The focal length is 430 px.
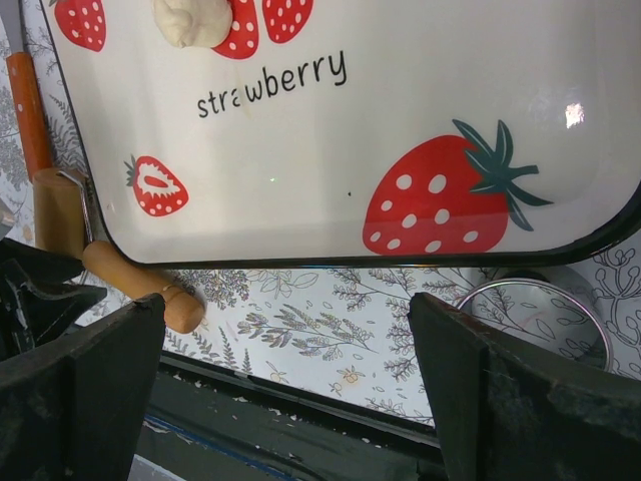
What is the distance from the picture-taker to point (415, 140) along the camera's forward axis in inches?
8.52

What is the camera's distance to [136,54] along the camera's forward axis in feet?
0.970

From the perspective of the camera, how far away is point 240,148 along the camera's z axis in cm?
27.2

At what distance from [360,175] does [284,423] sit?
198 millimetres

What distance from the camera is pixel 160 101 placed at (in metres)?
0.296

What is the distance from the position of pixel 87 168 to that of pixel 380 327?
27.2cm

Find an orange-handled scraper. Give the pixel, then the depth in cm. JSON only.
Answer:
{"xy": [27, 99], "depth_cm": 36.1}

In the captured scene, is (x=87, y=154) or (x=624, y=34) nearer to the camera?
(x=624, y=34)

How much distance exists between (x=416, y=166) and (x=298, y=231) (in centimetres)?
8.3

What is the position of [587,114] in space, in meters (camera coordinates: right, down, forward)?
(0.106, -0.050, 0.180)

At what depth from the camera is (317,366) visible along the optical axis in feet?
0.950

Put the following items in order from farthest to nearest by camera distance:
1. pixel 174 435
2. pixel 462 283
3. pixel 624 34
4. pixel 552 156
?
pixel 174 435 → pixel 462 283 → pixel 552 156 → pixel 624 34

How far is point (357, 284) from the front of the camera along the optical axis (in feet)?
0.843

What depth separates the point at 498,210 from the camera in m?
0.206

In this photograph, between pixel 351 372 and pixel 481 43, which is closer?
pixel 481 43

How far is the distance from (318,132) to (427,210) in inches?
2.88

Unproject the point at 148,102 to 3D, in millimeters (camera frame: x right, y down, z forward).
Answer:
(-123, -99, 303)

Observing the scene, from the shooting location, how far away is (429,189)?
0.219 m
